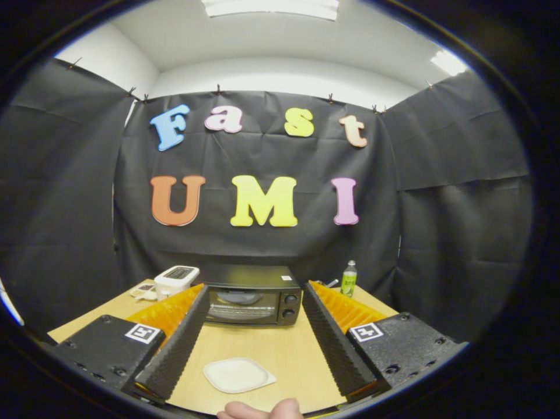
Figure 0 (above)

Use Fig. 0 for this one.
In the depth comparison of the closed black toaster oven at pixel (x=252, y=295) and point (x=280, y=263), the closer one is the closed black toaster oven at pixel (x=252, y=295).
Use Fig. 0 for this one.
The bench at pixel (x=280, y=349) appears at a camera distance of 393 mm.
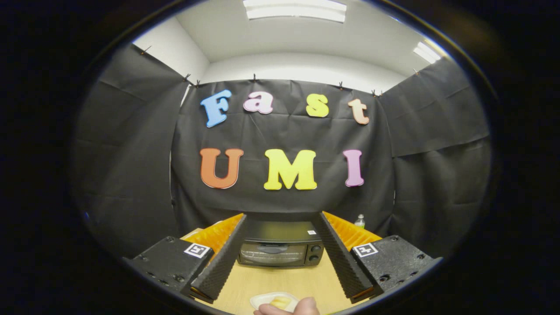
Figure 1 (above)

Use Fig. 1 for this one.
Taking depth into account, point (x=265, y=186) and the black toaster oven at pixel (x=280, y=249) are 536 mm apart.
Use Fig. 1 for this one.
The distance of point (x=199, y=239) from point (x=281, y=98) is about 1175 mm.
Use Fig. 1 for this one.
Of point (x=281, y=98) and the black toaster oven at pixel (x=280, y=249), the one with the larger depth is point (x=281, y=98).
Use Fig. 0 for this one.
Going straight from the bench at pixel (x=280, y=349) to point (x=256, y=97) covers 1491 mm.
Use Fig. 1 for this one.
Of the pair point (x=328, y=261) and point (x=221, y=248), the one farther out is point (x=328, y=261).
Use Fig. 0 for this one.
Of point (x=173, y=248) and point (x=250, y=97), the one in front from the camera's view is point (x=173, y=248).
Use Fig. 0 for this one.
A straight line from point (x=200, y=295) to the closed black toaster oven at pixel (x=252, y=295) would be 424 mm long.
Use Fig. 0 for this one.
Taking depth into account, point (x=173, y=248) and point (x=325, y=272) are 845 mm apart.
